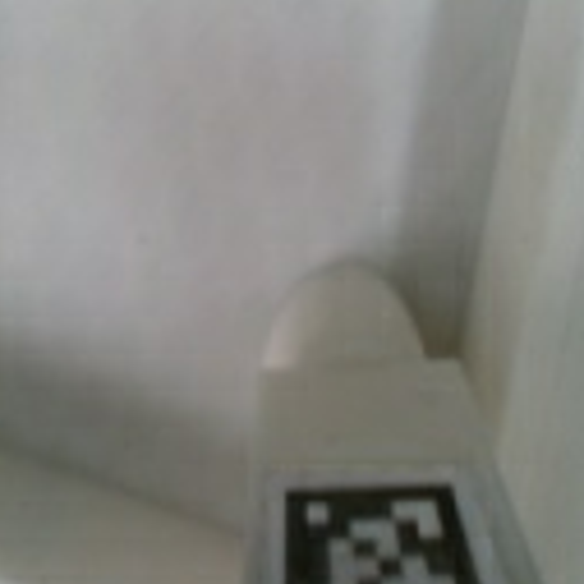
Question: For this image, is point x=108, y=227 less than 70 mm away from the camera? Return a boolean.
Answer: false

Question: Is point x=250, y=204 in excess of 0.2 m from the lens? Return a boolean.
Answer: false

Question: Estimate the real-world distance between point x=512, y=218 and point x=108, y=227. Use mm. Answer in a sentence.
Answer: Point x=512, y=218 and point x=108, y=227 sit about 70 mm from each other.

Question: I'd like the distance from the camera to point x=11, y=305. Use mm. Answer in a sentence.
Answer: The camera is separated from point x=11, y=305 by 133 mm.

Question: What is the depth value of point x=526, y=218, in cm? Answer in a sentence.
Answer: The z-distance from the camera to point x=526, y=218 is 11.3 cm.

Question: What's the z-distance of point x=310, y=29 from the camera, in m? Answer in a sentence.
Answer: The distance between the lens and point x=310, y=29 is 0.126 m.

